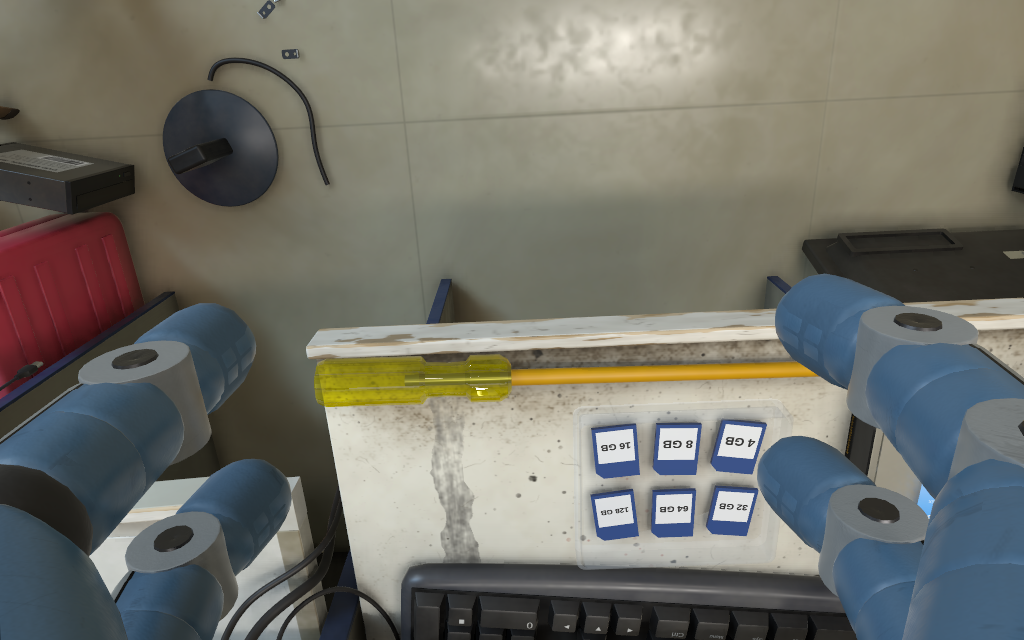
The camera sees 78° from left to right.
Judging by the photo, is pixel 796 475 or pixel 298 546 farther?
pixel 298 546

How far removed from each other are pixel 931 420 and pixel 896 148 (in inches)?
40.19

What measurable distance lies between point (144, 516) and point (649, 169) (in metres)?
0.790

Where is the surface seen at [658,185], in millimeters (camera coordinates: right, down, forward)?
(218, -200, 950)

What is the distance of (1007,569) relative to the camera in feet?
0.173

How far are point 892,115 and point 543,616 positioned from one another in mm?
883

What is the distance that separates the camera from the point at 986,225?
97.1 centimetres

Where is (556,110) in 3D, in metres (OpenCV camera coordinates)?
(0.064, -0.299, 0.911)

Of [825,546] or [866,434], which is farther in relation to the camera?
[866,434]

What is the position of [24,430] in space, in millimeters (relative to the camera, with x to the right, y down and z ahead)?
(-64, 14, 84)

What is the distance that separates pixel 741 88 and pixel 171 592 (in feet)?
3.133

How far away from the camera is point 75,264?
864mm

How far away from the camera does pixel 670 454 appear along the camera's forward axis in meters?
0.348

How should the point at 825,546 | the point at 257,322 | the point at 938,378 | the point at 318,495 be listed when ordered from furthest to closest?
the point at 318,495 > the point at 257,322 > the point at 825,546 > the point at 938,378

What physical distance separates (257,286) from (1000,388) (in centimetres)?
104.3

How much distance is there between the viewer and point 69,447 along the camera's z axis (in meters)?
0.081

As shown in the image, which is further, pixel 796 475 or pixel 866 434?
pixel 866 434

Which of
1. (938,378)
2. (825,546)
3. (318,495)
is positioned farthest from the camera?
(318,495)

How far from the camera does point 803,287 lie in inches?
4.75

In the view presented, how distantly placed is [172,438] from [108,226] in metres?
1.011

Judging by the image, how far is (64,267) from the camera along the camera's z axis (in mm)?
843

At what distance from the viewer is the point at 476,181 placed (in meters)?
0.949

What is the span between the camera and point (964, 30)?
0.870 metres
